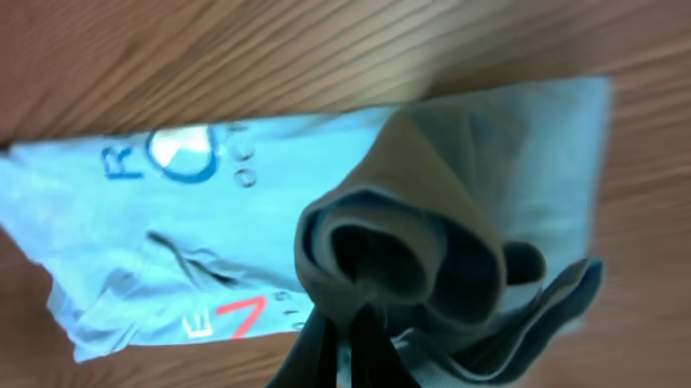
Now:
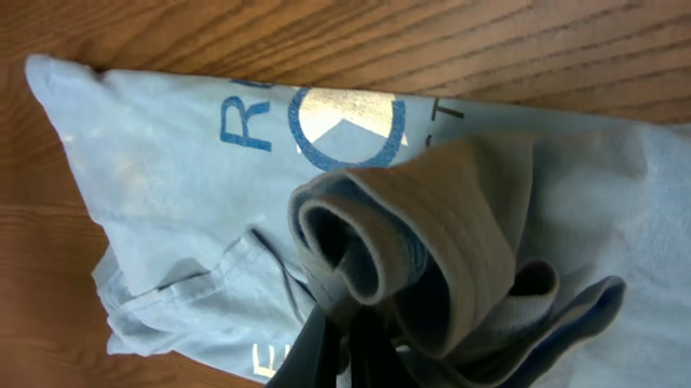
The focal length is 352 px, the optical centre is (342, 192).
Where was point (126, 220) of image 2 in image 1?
[59, 252]
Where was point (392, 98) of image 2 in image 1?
[206, 127]
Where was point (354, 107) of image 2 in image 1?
[184, 137]
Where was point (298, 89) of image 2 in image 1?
[148, 134]
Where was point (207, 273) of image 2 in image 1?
[132, 274]
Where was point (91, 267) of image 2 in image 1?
[44, 301]
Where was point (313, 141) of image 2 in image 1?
[167, 165]
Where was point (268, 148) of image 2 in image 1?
[140, 176]
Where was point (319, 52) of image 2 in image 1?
[156, 105]
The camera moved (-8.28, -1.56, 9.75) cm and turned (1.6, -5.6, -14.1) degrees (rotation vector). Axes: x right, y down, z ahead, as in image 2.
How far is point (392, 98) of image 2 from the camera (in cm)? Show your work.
Match in image 1: (206, 127)
Lens distortion: small
With the camera's turn undone = (206, 127) rotated by (-1.6, 5.6, 14.1) degrees = (262, 113)
Parallax in x = 262 - 392 = -130 px
Pixels from centre = 262 - 342 = -80 px
Depth = (focal length * move right - pixels from centre * move ahead) / parallax = (352 * (-8.28) - (-80) * 9.75) / (-130) = (-2914.56 - (-780)) / (-130) = -2134.56 / (-130) = 16.4 cm
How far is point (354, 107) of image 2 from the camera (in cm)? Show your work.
Match in image 1: (184, 137)
Lens distortion: small
With the camera's turn undone = (184, 137) rotated by (-1.6, 5.6, 14.1) degrees = (240, 118)
Parallax in x = 240 - 354 = -114 px
Pixels from centre = 240 - 342 = -102 px
Depth = (focal length * move right - pixels from centre * move ahead) / parallax = (352 * (-8.28) - (-102) * 9.75) / (-114) = (-2914.56 - (-994.5)) / (-114) = -1920.06 / (-114) = 16.8 cm
